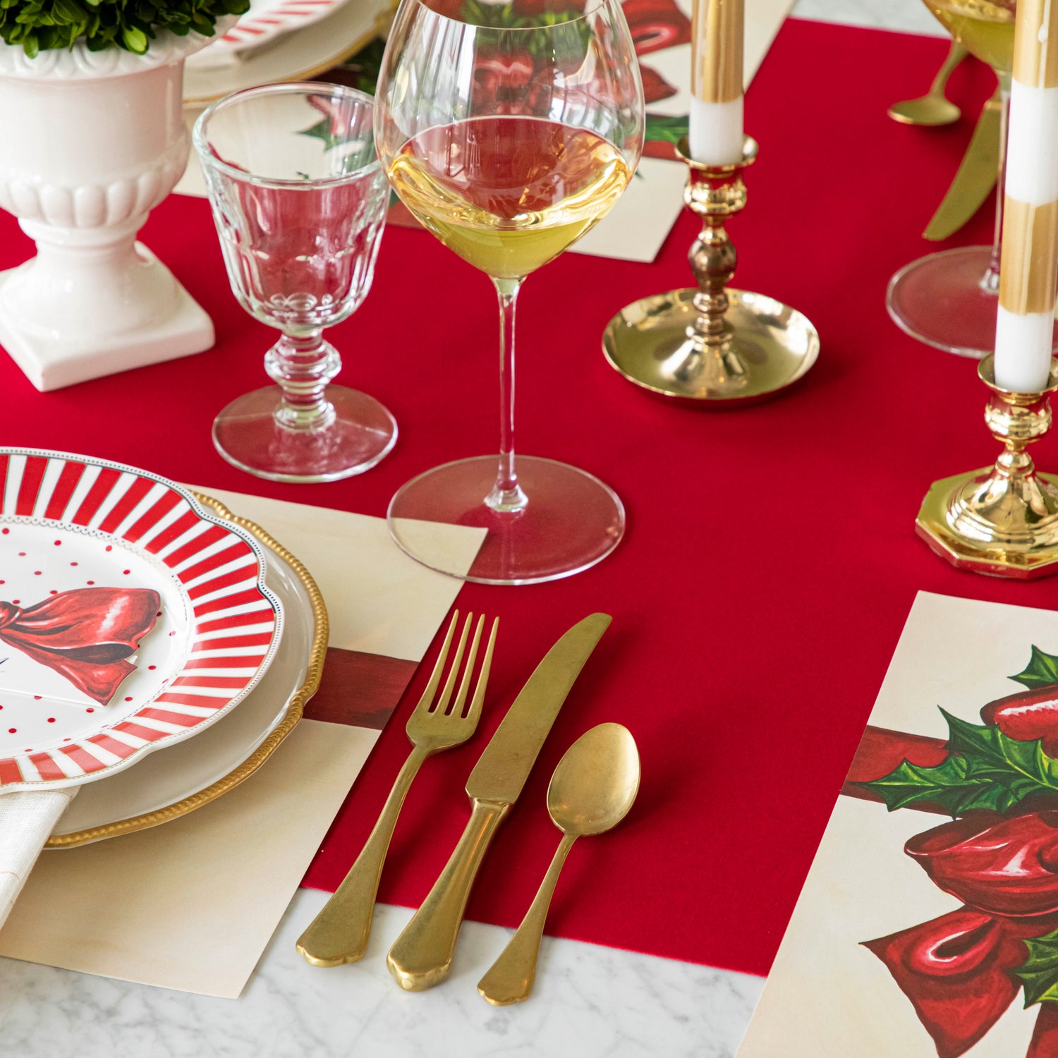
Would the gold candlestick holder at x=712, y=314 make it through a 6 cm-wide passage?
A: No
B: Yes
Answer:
A
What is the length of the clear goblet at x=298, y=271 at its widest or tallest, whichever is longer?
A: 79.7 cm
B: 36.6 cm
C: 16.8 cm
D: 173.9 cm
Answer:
C
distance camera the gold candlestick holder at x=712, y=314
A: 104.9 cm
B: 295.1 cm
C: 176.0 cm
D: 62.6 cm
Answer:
A
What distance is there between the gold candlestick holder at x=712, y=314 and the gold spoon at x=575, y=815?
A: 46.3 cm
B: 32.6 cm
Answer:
B
